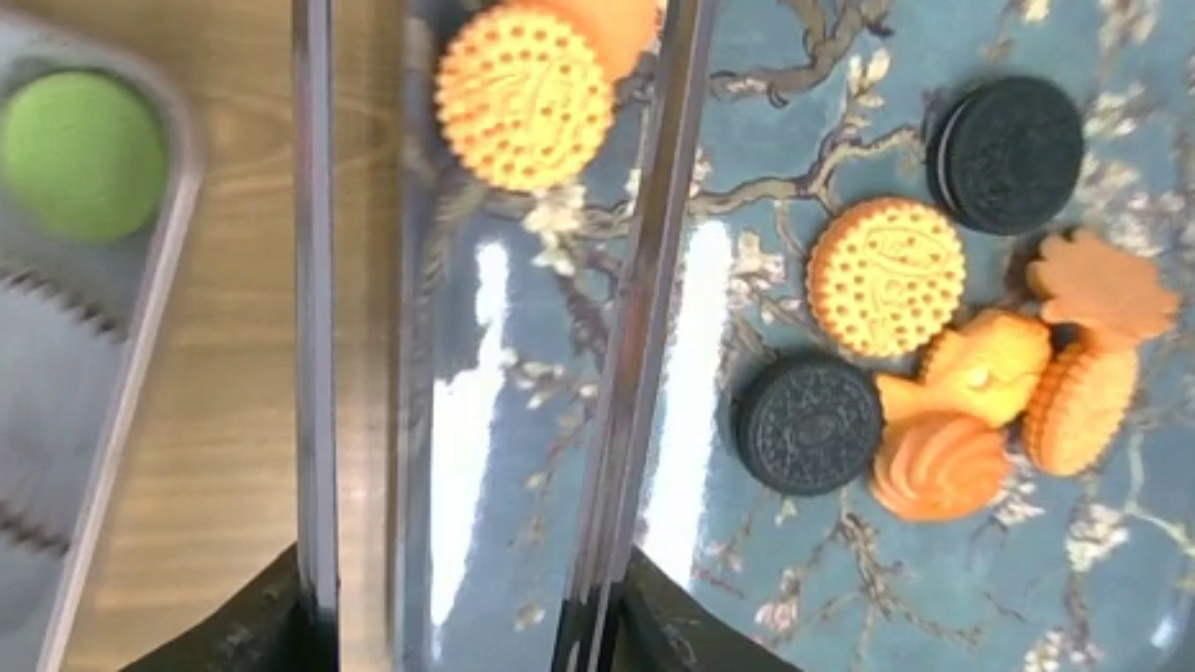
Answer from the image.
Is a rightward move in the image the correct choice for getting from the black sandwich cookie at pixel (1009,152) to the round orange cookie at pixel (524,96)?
no
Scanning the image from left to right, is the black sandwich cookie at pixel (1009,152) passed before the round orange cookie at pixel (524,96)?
no
